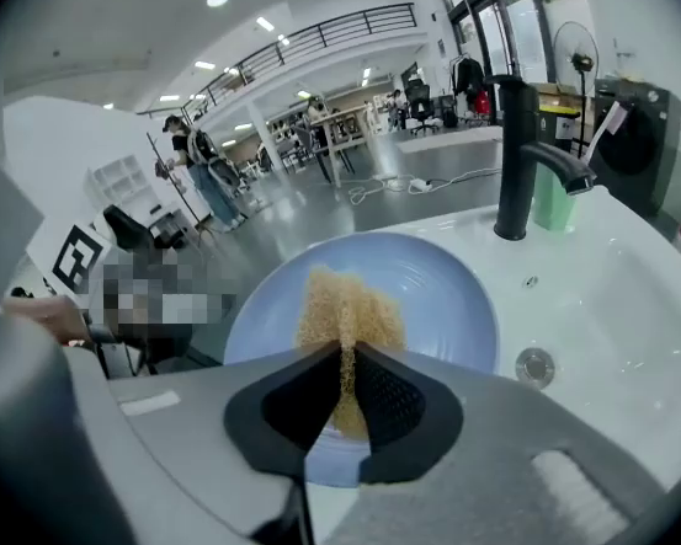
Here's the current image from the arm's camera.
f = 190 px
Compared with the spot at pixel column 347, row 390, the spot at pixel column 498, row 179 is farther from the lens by 39 inches.
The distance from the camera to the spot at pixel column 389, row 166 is 75 inches.
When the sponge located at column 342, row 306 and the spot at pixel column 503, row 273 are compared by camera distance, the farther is the spot at pixel column 503, row 273.
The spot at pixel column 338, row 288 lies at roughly 5 inches from the camera.
